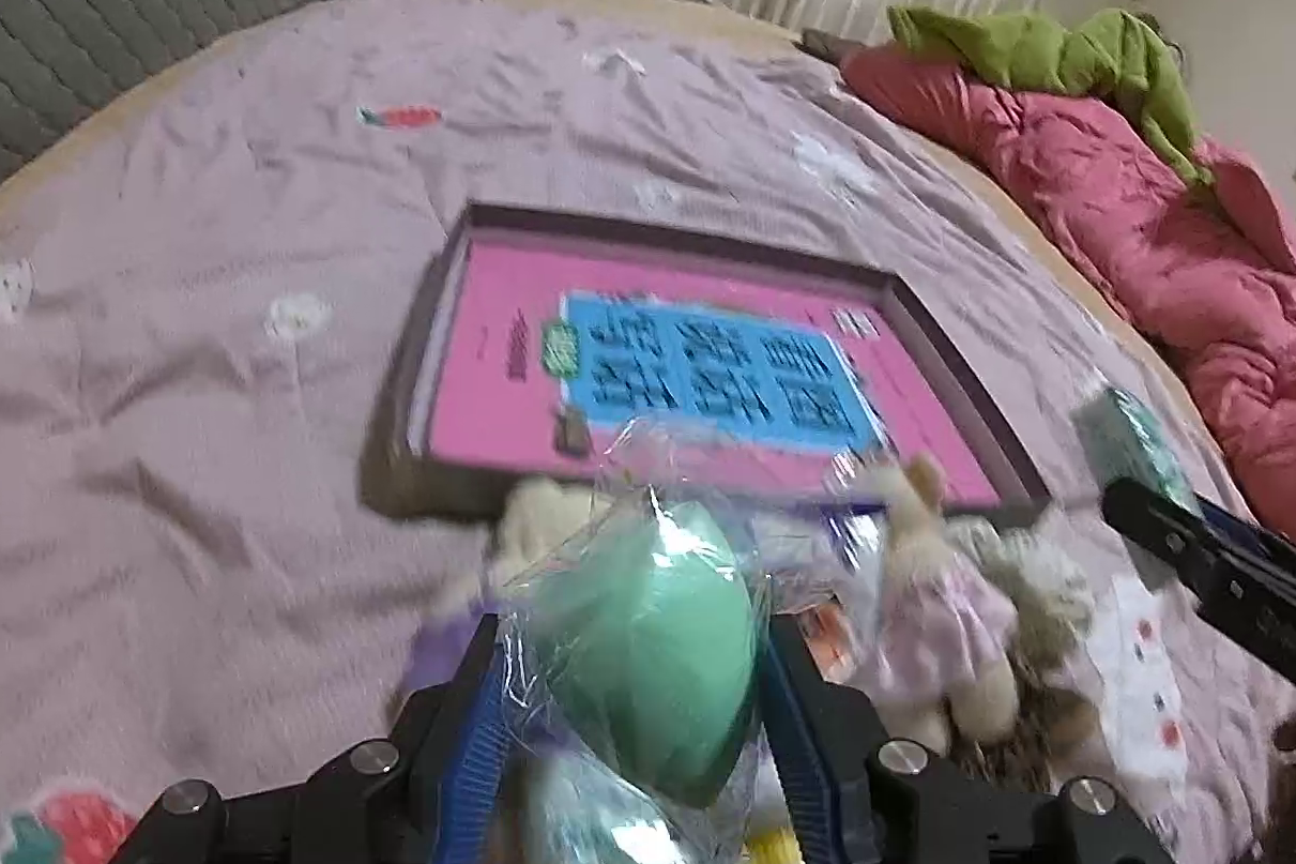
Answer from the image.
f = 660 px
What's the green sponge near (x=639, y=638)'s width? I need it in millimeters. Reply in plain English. The green sponge near (x=639, y=638) measures 37 mm across.
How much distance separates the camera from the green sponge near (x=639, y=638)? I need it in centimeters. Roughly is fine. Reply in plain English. Measured from the camera, the green sponge near (x=639, y=638) is 10 cm away.
